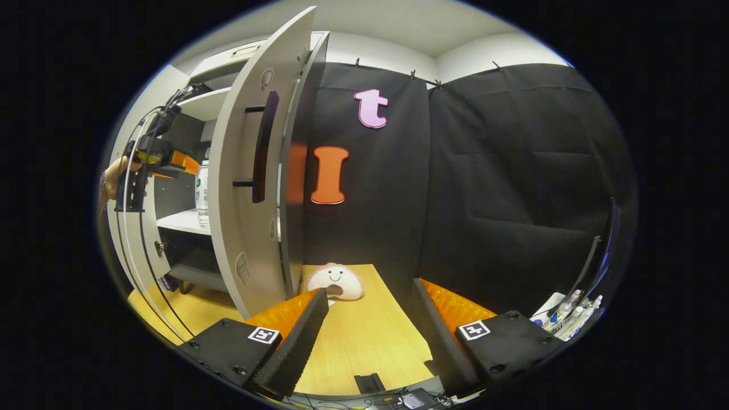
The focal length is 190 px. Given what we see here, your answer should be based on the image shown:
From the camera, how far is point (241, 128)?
0.493 feet

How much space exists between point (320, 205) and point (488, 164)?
878 millimetres

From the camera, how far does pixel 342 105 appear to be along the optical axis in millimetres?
833

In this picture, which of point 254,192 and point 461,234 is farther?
point 461,234

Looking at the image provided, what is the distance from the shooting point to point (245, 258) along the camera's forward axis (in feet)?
0.65

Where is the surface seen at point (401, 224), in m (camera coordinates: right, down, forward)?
(0.214, 0.095, 1.027)

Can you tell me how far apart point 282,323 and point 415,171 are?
102.6 cm

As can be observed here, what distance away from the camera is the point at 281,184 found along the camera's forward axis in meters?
0.38

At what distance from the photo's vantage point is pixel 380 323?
507 mm

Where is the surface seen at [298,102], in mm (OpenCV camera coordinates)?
(-157, -290, 343)

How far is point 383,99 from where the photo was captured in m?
0.88

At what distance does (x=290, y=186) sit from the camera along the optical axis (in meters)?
0.44

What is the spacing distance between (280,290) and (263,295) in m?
0.15

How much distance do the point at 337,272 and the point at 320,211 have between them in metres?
0.39

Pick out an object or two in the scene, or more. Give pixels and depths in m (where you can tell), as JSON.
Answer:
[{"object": "pale plush toy", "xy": [336, 282], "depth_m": 0.613}, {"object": "wooden table", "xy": [364, 336], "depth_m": 0.437}, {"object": "bottle", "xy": [203, 188]}]

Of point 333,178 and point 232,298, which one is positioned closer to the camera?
point 232,298

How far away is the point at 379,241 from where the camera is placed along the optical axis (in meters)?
1.02
